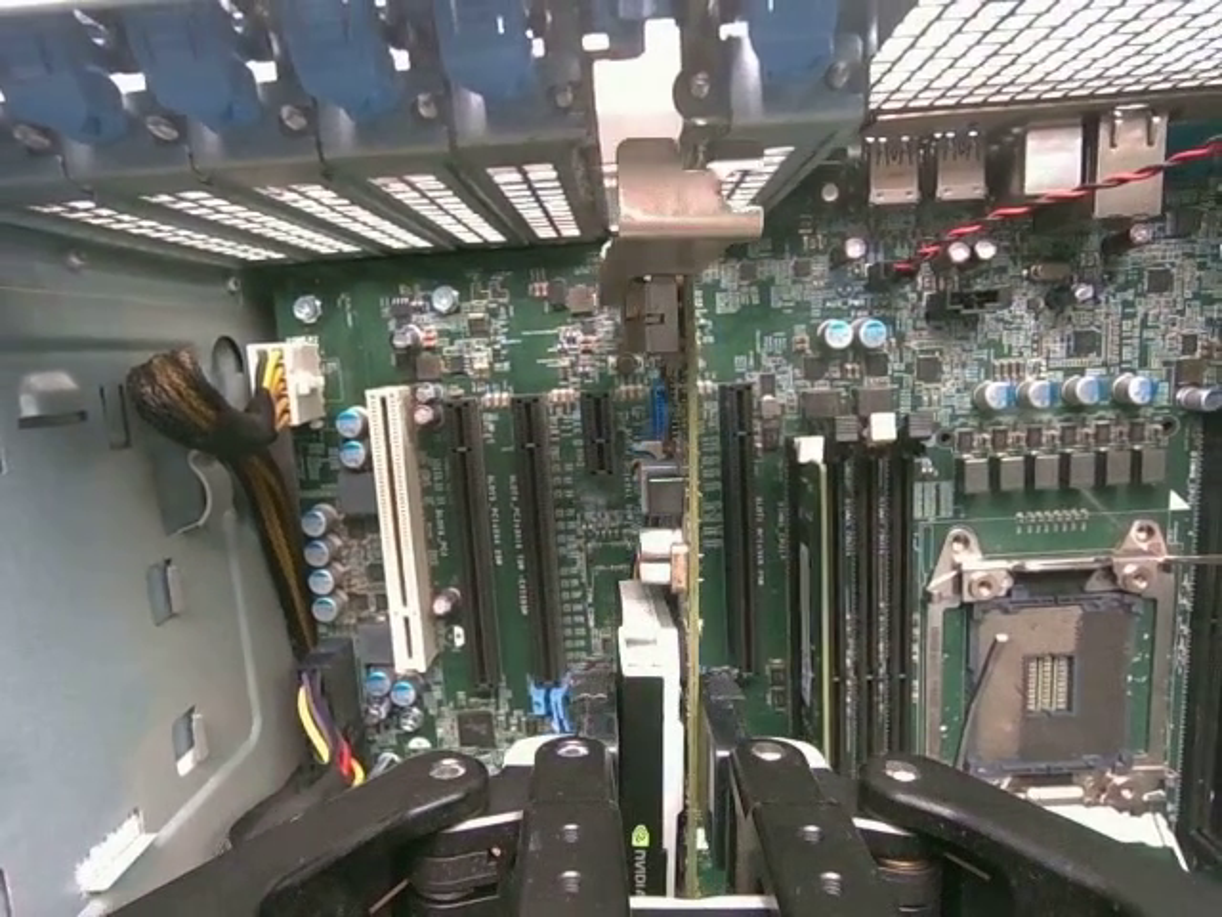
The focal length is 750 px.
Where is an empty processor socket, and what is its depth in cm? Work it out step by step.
Pixel: (1041, 679)
Edge pixels: (980, 682), (1127, 682)
Apparent size = 1127 - 980 = 147 px
Actual size ≈ 4.7 cm
Distance from the camera = focal length × actual size / apparent size = 750 × 4.7 / 147 = 24.0 cm
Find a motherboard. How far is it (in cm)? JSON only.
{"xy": [514, 363], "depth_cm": 22.7}
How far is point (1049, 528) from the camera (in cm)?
22.8
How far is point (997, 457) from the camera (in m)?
0.221
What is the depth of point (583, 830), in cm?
8.6
